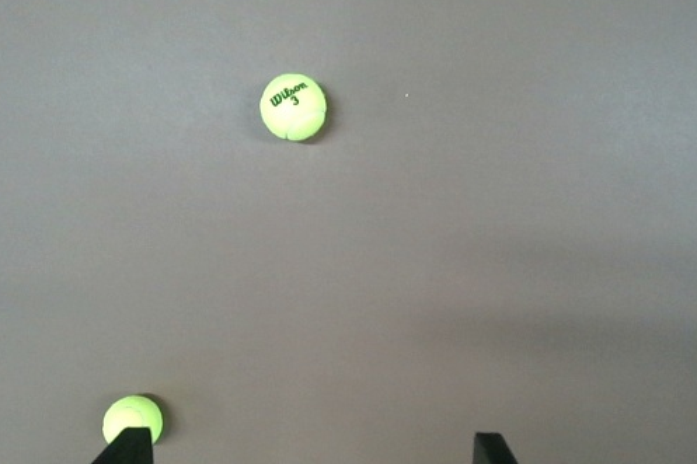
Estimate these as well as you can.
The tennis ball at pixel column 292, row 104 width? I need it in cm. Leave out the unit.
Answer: 6.7
